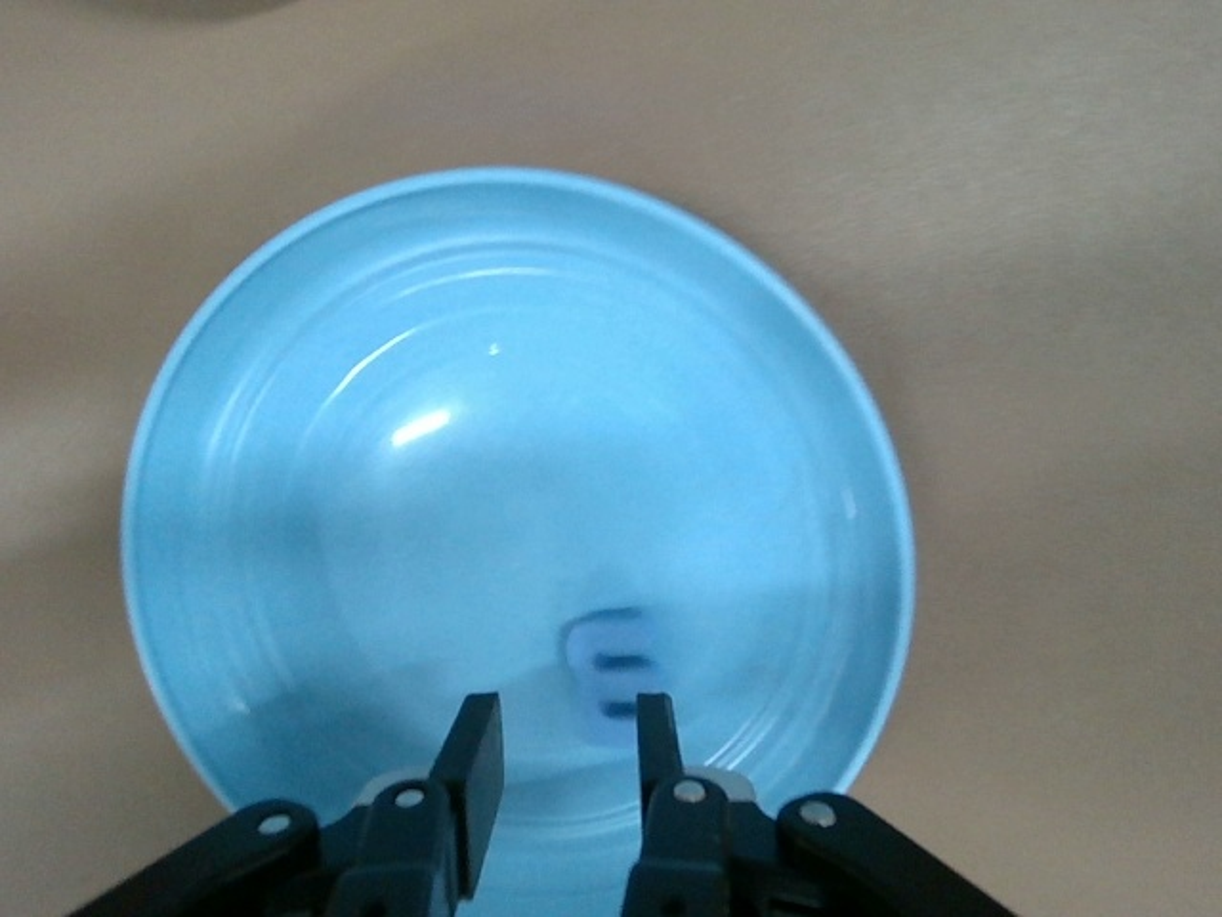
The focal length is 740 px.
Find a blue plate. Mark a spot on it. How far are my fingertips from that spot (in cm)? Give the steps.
Where the fingertips would meet: pixel (566, 730), depth ≈ 16.4 cm
Blue plate: pixel (287, 383), depth ≈ 19.2 cm
Forward = object depth - fingertip depth = 19.2 - 16.4 = 2.8 cm
Right of the fingertips ≈ -7.5 cm
Down from the fingertips ≈ -8.0 cm
Distance = √(forward² + right² + down²) = √(2.8² + (-7.5)² + (-8.0)²) = 11.3 cm
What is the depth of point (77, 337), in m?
0.21
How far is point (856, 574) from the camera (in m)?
0.18
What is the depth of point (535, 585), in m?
0.20
